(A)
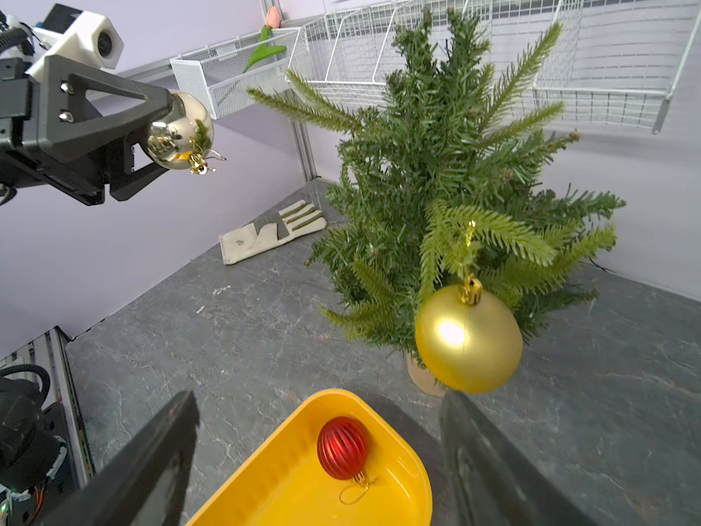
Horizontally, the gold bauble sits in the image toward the right.
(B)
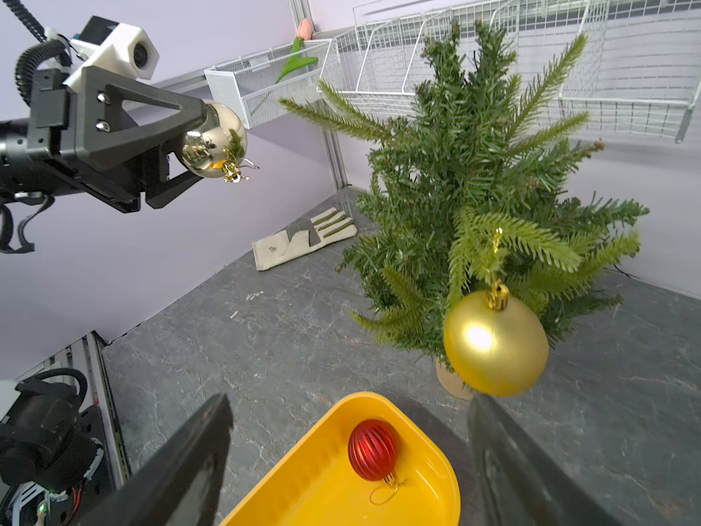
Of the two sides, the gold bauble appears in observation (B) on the right.
